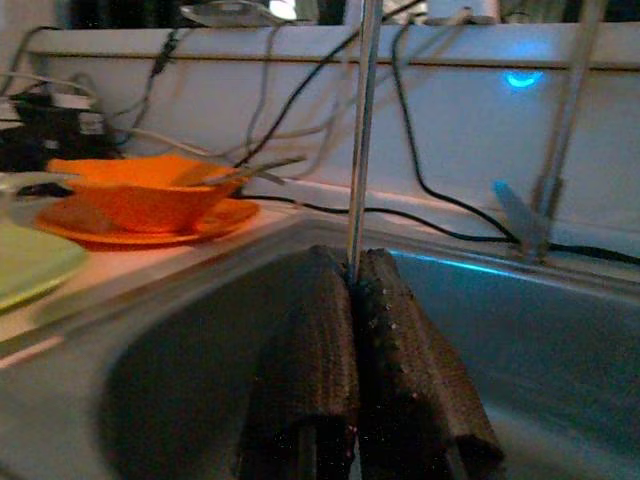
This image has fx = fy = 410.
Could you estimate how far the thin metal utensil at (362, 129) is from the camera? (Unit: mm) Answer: I'd estimate 82 millimetres.
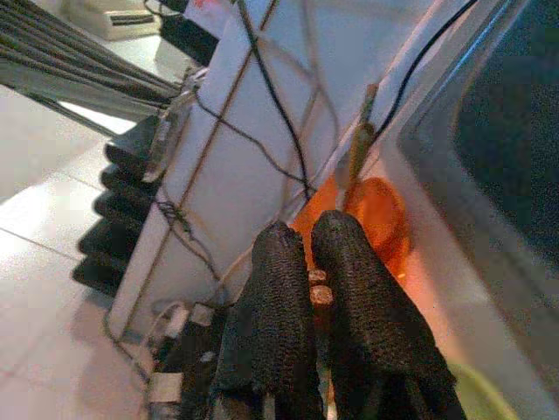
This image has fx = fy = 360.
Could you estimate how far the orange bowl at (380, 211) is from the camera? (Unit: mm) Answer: I'd estimate 336 millimetres.
